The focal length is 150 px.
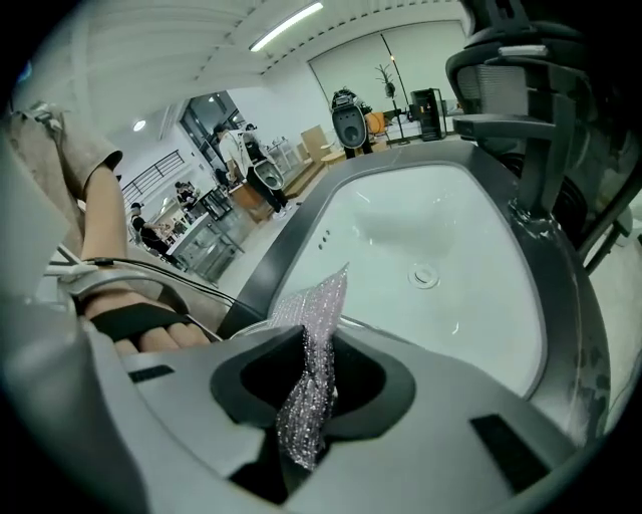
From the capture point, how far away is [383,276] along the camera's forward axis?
302mm

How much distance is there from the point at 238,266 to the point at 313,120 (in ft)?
12.28

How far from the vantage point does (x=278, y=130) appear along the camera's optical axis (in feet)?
11.04

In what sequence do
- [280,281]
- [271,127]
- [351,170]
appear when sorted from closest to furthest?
[280,281]
[351,170]
[271,127]

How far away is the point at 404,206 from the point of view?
319mm

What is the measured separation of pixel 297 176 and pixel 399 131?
245.8cm

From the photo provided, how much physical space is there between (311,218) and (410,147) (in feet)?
1.35

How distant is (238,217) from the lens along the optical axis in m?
3.01

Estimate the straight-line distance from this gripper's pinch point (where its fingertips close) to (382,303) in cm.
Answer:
21.1

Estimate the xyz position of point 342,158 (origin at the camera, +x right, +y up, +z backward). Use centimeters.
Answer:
(37.0, 155.8, -220.9)

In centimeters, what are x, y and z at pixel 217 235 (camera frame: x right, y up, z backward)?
(-169.6, 30.9, -222.3)

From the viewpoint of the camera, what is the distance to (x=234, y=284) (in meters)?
1.85

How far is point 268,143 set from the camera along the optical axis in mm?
3669

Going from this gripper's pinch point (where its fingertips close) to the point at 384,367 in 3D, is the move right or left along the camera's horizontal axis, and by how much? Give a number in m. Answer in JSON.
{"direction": "right", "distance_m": 0.035}

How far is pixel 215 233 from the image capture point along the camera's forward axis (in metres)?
2.21

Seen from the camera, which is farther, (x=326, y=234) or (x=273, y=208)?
(x=273, y=208)

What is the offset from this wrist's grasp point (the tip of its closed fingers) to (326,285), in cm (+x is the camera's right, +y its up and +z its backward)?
(1.2, 3.1, 0.0)

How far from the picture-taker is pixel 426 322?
8.41 inches

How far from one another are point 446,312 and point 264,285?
1.011 feet

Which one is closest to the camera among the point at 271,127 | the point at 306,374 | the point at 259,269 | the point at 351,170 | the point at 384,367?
the point at 384,367

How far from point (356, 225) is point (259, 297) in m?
0.27

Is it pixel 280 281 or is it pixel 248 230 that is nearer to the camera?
pixel 280 281

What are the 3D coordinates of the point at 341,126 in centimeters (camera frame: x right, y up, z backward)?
(23.8, 138.6, -136.2)

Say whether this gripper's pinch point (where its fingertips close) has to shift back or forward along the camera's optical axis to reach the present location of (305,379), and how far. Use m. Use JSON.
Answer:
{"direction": "back", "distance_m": 0.019}

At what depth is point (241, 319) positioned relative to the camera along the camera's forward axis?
0.633 feet

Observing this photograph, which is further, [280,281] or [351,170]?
[351,170]
